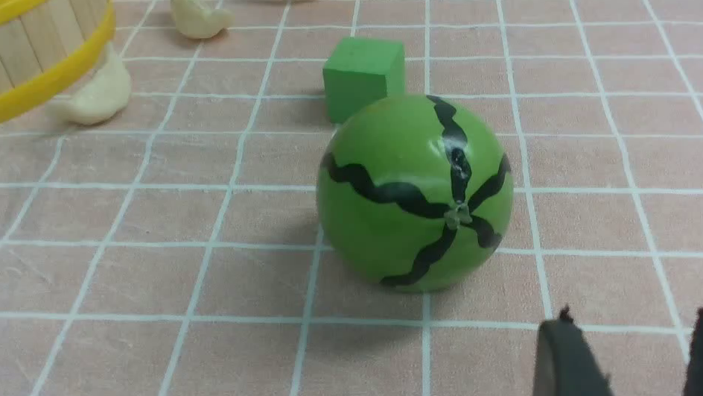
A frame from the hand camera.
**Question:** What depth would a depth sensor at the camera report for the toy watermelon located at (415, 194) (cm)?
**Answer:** 23.4

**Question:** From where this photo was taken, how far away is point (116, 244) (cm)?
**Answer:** 31.8

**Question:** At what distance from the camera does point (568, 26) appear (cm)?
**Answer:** 43.5

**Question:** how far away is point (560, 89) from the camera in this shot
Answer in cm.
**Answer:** 38.4

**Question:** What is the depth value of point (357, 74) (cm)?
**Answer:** 34.9

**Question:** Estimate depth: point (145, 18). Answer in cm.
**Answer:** 48.7

